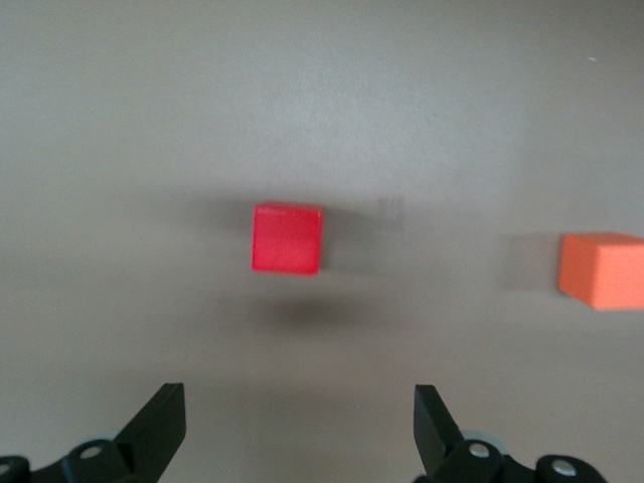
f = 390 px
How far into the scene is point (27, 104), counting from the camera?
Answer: ~12 in.
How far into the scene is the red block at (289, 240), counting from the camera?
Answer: ~11 in.
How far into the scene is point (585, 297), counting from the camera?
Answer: ~12 in.
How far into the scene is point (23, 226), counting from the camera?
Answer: ~13 in.
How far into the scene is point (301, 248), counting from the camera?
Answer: ~11 in.
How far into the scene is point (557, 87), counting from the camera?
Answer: ~12 in.
